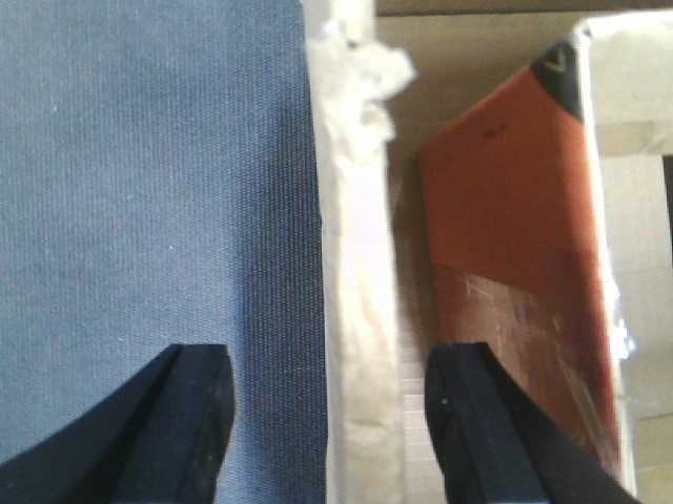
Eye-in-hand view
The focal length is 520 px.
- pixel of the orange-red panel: (504, 210)
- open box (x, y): (620, 96)
